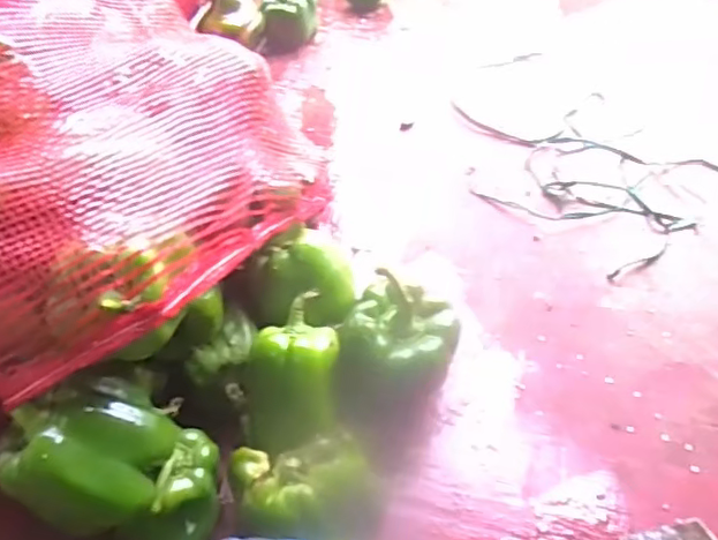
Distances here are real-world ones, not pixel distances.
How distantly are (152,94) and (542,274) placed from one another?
0.41 metres

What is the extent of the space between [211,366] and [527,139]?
1.625ft

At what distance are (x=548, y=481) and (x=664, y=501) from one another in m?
0.09

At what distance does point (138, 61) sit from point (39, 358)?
0.23 metres

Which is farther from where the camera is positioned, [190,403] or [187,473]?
[190,403]

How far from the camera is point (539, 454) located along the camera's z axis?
54.6 centimetres

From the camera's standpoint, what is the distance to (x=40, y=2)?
52.2 cm

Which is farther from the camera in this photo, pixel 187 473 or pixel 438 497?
pixel 438 497

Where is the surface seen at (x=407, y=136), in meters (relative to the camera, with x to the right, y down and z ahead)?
(0.060, -0.164, 0.828)

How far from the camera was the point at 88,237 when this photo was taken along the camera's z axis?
0.37 metres

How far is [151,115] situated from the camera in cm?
44.8

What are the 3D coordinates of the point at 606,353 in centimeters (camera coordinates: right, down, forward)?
(22.3, 7.5, 61.5)

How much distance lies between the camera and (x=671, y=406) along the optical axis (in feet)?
1.91

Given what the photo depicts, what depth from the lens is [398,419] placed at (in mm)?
512

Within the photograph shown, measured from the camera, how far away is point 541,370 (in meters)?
0.60

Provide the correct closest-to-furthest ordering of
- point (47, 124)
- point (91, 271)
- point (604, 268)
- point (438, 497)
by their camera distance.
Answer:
point (91, 271)
point (47, 124)
point (438, 497)
point (604, 268)

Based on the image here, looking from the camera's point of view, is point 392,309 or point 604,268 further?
point 604,268

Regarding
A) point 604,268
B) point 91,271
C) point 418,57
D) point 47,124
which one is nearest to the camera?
point 91,271

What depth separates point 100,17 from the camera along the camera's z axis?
0.53m

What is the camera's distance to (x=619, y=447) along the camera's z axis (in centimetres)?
55.6

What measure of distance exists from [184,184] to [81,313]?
114 millimetres

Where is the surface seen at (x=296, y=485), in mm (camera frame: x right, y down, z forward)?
(-42, 146, 458)

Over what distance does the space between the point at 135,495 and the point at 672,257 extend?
56.2 centimetres
